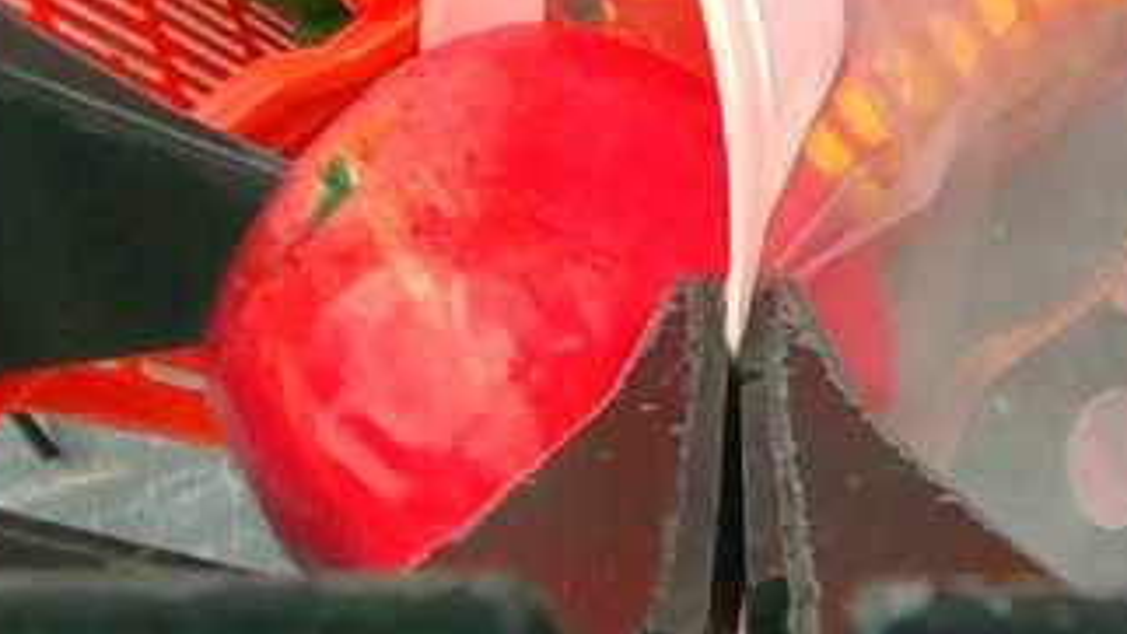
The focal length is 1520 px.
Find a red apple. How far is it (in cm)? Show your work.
Location: (484, 222)
Opposite edges: (246, 473), (678, 63)
Apparent span = √((678 − 246)² + (473 − 63)²) = 596 px
Physical span ≈ 6.4 cm
Depth = focal length × physical span ÷ apparent span = 1520 × 6.4 ÷ 596 = 16.3 cm
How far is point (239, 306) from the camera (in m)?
0.161
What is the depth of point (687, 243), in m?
0.156
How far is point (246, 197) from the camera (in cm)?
19.8
